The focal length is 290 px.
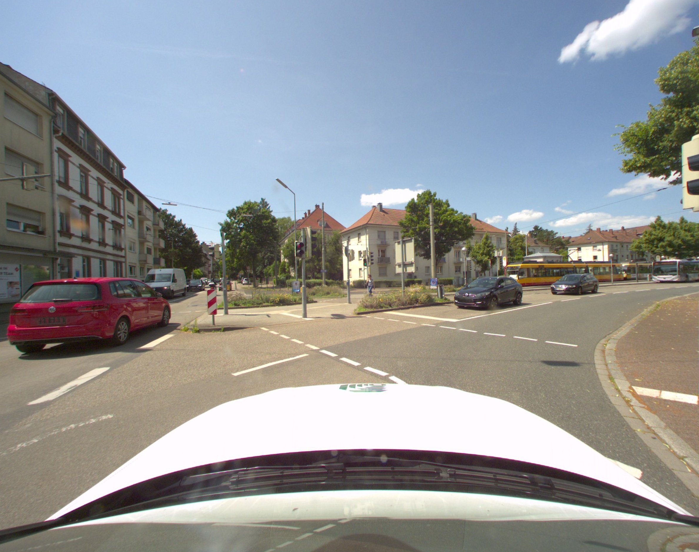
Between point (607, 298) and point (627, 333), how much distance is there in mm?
12998

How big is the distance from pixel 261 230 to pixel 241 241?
397 centimetres

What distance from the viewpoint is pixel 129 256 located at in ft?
108

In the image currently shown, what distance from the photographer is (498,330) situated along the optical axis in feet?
25.0

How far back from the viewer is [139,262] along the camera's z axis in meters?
35.4

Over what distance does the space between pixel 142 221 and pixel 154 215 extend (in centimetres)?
677

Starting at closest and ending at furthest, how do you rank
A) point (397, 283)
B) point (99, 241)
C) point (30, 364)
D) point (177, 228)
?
point (30, 364) < point (99, 241) < point (397, 283) < point (177, 228)

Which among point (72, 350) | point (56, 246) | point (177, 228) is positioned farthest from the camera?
point (177, 228)

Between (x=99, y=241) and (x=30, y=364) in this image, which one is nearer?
(x=30, y=364)

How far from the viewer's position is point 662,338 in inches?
234

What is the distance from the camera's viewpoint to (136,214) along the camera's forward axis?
122 feet

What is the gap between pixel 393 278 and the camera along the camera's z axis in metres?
47.0

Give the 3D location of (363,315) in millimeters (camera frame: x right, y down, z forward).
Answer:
(554, 1498, 10944)

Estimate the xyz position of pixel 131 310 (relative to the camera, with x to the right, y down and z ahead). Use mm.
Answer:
(-5306, 840, 7209)

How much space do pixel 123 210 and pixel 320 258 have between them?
2274cm

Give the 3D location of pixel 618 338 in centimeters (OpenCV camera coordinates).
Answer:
(589, 136, 607)

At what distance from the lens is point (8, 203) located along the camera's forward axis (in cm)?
1592

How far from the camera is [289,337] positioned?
721cm

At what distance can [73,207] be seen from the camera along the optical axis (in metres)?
21.6

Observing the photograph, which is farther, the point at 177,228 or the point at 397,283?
the point at 177,228

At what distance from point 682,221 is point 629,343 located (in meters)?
5.72

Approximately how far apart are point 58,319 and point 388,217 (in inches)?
1830

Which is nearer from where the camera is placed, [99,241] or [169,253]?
[99,241]
